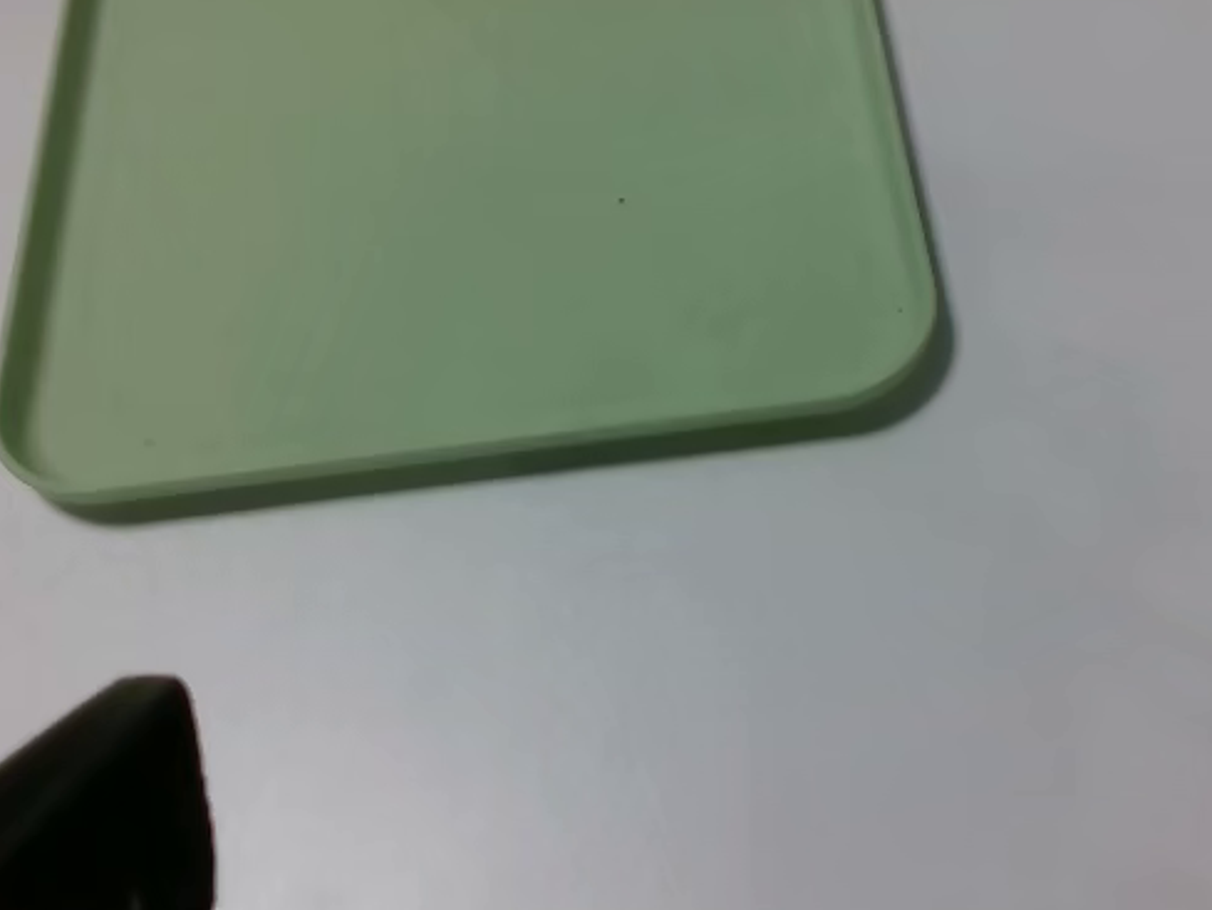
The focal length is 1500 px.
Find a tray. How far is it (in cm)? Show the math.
Location: (474, 125)
Edge pixels: (40, 151), (903, 151)
Span in pixels = 903 - 40 = 863 px
True span ≈ 25.7 cm
Depth = focal length · true span / span in pixels = 1500 · 25.7 / 863 = 44.7 cm
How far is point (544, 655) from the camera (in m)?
0.373
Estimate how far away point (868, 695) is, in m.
0.361
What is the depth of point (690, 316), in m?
0.413
